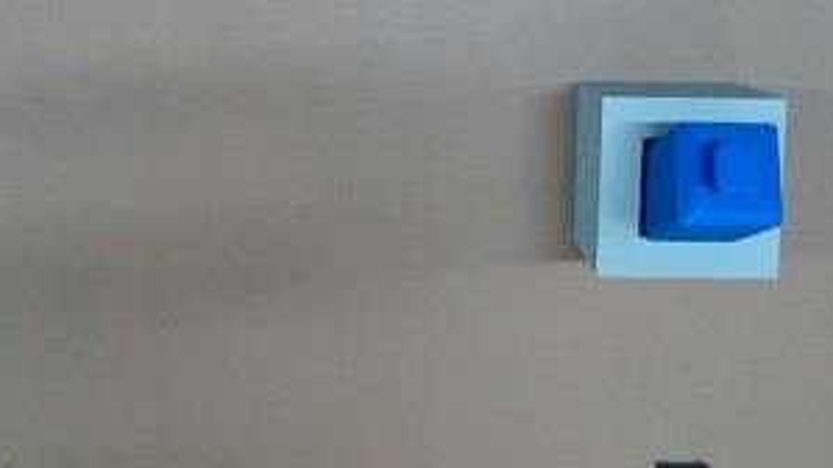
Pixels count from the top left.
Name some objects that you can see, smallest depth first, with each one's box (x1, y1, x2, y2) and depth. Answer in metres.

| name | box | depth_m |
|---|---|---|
| blue block | [641, 123, 783, 242] | 0.473 |
| light blue square block | [574, 81, 786, 279] | 0.526 |

